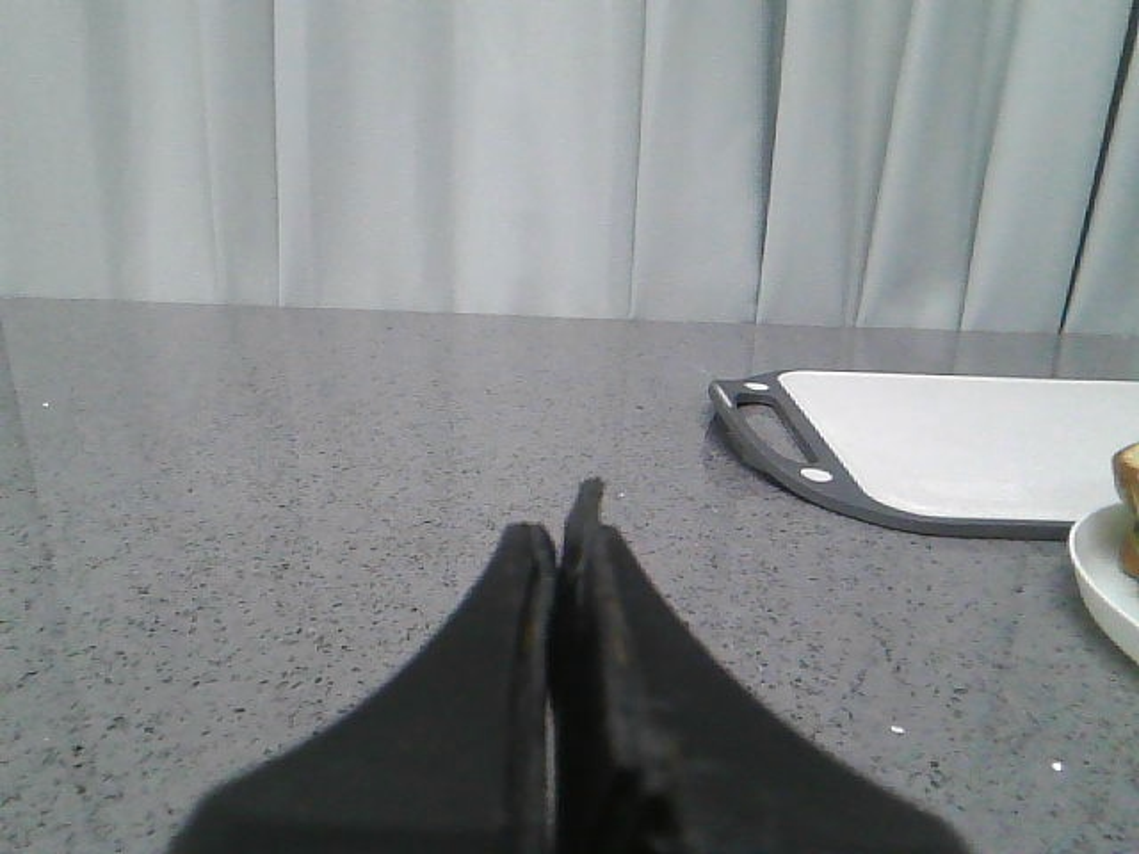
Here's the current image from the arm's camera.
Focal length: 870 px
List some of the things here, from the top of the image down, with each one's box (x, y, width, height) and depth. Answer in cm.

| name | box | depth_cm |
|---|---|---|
| white cutting board | [778, 370, 361, 151] | 48.3 |
| white plate | [1068, 504, 71, 158] | 33.9 |

